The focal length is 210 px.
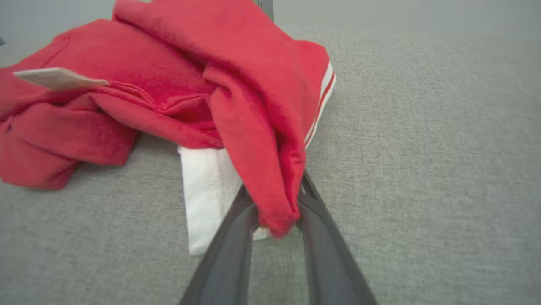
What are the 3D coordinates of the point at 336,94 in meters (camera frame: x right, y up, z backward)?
(0.053, 0.045, -0.167)

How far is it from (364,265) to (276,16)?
59.9 cm

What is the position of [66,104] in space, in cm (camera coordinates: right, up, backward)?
(-10.9, 2.5, -10.9)

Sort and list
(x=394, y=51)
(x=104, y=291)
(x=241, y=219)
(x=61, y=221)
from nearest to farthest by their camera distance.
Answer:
(x=241, y=219), (x=104, y=291), (x=61, y=221), (x=394, y=51)

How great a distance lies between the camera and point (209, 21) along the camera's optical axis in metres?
0.112

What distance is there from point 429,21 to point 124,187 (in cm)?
68.1

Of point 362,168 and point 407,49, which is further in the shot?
point 407,49

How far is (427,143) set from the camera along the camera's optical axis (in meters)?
0.134

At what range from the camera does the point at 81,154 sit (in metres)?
0.116

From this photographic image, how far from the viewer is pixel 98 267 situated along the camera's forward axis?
102 millimetres

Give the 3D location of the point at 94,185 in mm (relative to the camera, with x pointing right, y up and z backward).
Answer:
(-109, -21, -129)

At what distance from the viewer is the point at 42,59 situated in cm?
14.1

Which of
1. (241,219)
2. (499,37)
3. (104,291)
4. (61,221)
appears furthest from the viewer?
(499,37)

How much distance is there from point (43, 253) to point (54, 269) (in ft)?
0.045

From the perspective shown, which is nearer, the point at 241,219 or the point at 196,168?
the point at 241,219

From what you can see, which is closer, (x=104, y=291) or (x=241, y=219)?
(x=241, y=219)

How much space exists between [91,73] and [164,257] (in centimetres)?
11.5

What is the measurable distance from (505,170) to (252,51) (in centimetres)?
16.2

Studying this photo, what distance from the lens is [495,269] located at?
9.1 centimetres

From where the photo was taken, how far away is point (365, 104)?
15.9 centimetres

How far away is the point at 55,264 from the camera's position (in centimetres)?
10.4

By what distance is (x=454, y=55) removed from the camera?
0.205 metres

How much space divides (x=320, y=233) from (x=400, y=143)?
0.335 feet
